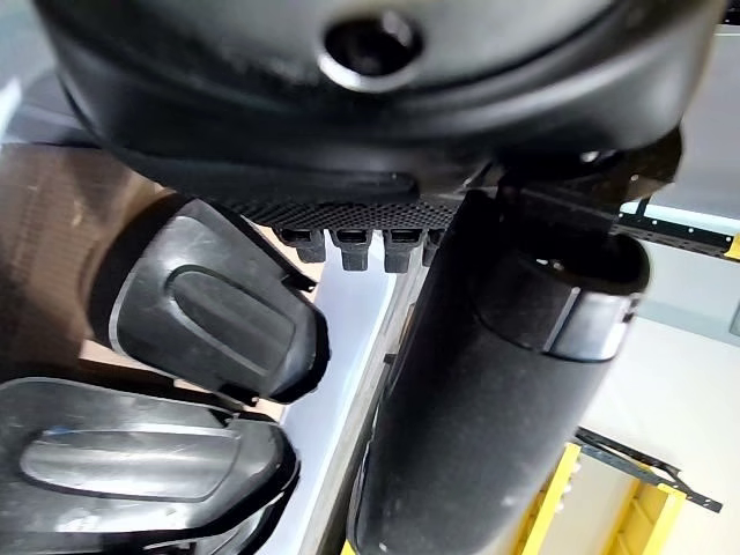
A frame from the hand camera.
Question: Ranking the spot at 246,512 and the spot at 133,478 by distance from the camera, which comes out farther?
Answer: The spot at 246,512.

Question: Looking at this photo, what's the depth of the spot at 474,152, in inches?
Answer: About 2.0 inches.

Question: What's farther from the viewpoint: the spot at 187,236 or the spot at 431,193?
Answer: The spot at 187,236.

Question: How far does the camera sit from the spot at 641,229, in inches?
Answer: About 24.2 inches.

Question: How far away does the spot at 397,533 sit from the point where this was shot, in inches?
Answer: About 3.2 inches.

